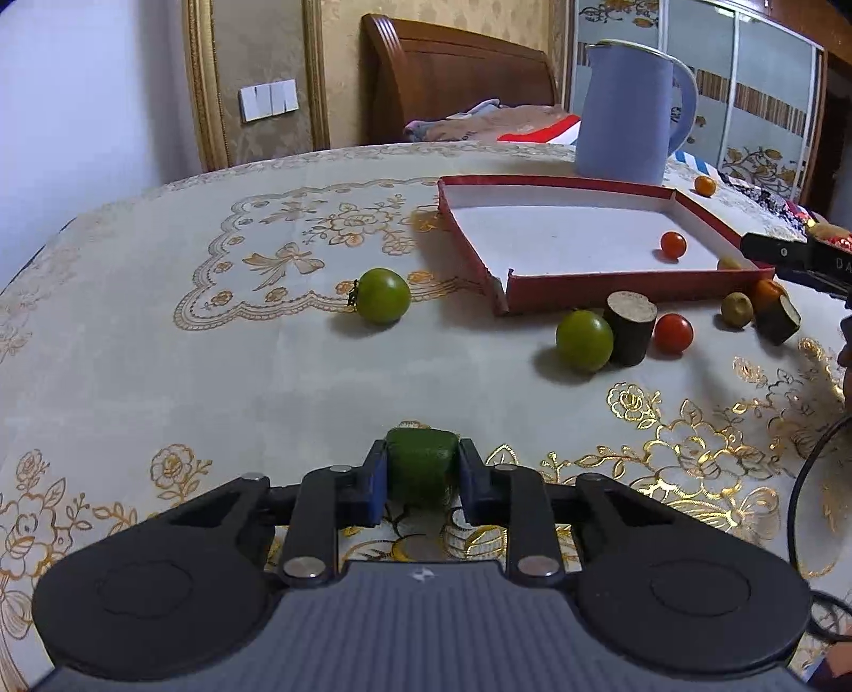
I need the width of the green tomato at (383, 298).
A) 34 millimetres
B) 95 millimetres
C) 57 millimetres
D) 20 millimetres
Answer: A) 34 millimetres
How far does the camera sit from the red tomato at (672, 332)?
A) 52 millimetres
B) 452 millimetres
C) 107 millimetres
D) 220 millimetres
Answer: D) 220 millimetres
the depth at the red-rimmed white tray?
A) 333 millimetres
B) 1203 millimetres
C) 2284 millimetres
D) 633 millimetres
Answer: A) 333 millimetres
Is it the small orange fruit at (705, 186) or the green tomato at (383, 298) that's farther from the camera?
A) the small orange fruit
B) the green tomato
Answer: A) the small orange fruit
